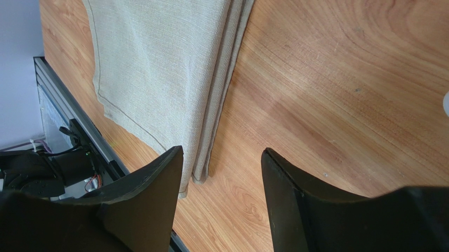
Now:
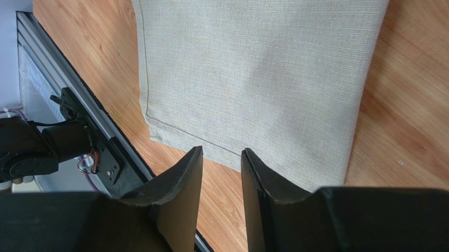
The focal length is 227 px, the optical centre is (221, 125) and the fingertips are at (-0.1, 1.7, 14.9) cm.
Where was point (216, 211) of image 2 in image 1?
[195, 226]
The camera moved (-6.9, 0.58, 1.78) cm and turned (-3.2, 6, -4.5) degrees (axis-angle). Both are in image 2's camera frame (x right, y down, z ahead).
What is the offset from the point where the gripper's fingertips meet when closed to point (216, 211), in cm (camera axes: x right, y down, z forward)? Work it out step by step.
Match in image 1: (195, 226)
Lens distortion: small
With the camera's turn undone = (195, 226) rotated by (3.2, -6, 4.5) degrees = (164, 210)
Parallax in x = 164 − 216 = -52 px
Pixels from centre = 164 − 221 = -57 px
Depth = (focal length × move right − pixels from centre × move ahead) ÷ parallax = (227 × (-6.9) − (-57) × 1.78) ÷ (-52) = (-1566.3 − (-101.46)) ÷ (-52) = -1464.84 ÷ (-52) = 28.2 cm
Right of the camera = (x − centre x) × depth ÷ focal length = (216 − 221) × 28.2 ÷ 227 = -0.6 cm
Down from the camera = (y − centre y) × depth ÷ focal length = (211 − 125) × 28.2 ÷ 227 = 10.7 cm
From the fingertips = (right, down, depth) − fingertips = (-0.6, 10.7, 28.2) − (-0.1, 1.7, 14.9) = (-0.5, 9.0, 13.3) cm
Between the fingers? no
